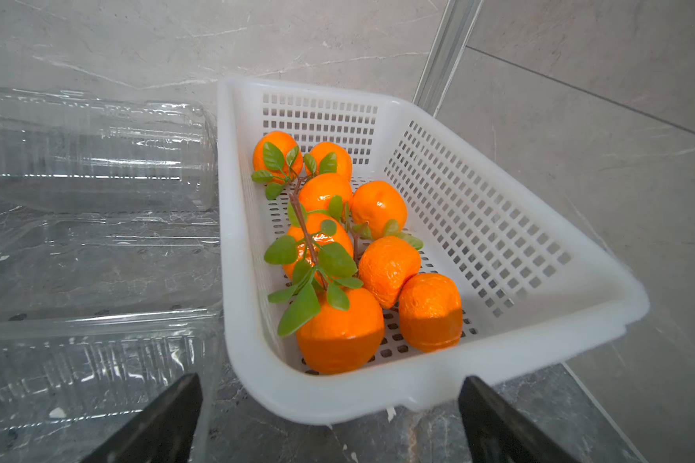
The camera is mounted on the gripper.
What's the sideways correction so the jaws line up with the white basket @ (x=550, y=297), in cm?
right: 18.1 cm
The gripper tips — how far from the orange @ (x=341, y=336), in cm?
5.8 cm
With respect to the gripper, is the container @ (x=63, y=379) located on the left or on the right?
left
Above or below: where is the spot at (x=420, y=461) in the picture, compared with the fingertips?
below
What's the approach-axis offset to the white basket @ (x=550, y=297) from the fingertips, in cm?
11.6 cm
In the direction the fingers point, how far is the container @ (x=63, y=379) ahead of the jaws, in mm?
47 mm
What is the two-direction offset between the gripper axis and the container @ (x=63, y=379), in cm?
left: 17.1 cm / down: 6.1 cm
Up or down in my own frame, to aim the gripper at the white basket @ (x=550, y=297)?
down
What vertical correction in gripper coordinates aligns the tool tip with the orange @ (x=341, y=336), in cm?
down: 2.9 cm
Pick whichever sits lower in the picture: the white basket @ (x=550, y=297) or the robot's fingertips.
the robot's fingertips
